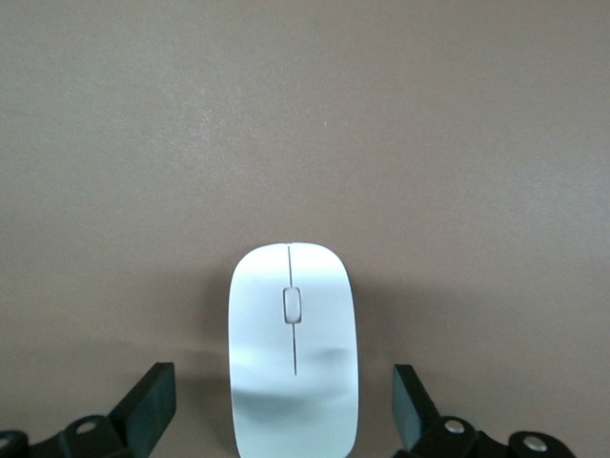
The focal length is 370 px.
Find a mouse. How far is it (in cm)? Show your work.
Location: (293, 345)
Endpoints: (228, 352), (356, 349)
Size in pixels = sqrt((356 - 228)^2 + (352 - 349)^2) = 128 px
True size ≈ 5.9 cm
Distance from the camera = focal length * true size / size in pixels = 370 * 5.9 / 128 = 17.1 cm
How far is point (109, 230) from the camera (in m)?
0.175
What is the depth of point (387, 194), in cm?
18.9
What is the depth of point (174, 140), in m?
0.177
